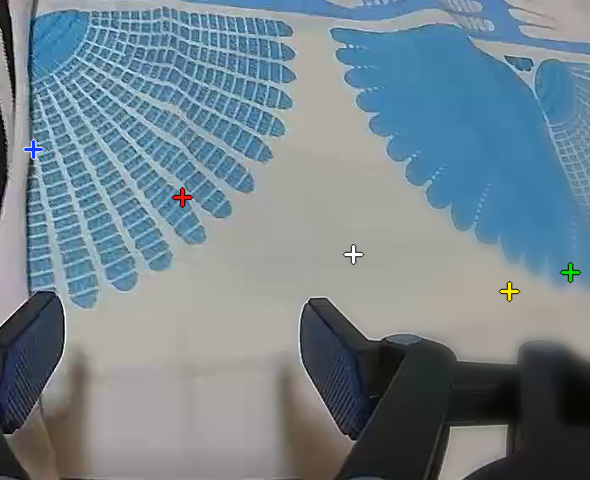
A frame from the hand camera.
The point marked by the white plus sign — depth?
That's 25.6 cm.
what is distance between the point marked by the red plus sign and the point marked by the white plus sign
Estimated: 7.2 cm.
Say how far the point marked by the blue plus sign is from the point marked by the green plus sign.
Around 25.1 cm.
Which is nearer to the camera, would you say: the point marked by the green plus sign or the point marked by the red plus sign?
The point marked by the red plus sign is closer to the camera.
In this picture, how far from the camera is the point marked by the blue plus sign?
It's roughly 23.2 cm from the lens.
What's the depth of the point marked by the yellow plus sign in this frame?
Roughly 27.4 cm from the viewpoint.
